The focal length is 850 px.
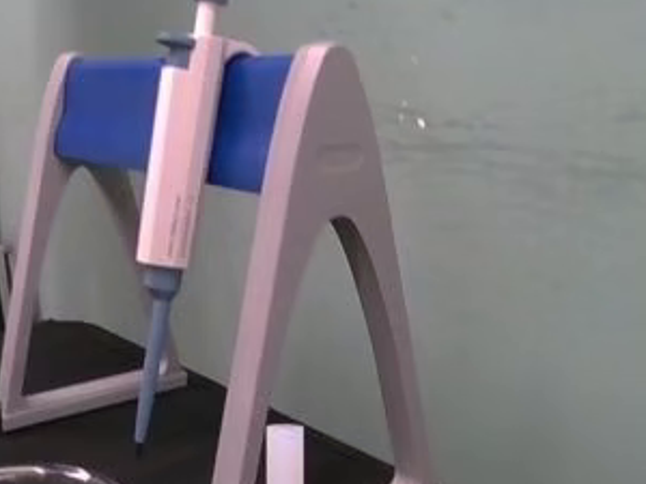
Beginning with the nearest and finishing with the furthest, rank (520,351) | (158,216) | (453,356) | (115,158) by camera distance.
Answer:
(158,216) → (115,158) → (520,351) → (453,356)

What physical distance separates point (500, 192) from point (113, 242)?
0.833 m

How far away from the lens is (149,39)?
119.5 centimetres

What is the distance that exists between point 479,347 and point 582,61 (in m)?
0.280

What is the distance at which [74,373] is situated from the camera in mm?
741

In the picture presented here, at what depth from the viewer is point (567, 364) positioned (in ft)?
2.539

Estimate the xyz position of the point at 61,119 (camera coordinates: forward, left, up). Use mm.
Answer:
(602, 187, 87)

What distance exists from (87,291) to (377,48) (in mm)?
893

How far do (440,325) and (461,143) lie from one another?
7.29 inches

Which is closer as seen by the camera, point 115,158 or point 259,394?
point 259,394

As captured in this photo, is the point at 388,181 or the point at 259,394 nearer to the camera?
the point at 259,394

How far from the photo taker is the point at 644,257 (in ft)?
2.321

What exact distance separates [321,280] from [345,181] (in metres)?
0.569

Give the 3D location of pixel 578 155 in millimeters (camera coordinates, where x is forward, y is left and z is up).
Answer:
(737, -208, 69)

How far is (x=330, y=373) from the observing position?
0.999 m

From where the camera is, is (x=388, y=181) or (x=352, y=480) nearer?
(x=352, y=480)

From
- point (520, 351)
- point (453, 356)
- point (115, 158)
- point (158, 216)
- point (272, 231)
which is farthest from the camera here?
point (453, 356)

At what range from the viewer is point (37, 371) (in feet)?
2.449

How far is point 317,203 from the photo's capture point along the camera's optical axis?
0.408 m

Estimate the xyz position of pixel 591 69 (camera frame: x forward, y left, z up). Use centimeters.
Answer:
(72.0, -21.1, 13.5)

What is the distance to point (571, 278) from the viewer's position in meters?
0.757

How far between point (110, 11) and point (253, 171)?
921mm

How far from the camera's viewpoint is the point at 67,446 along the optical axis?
597 mm
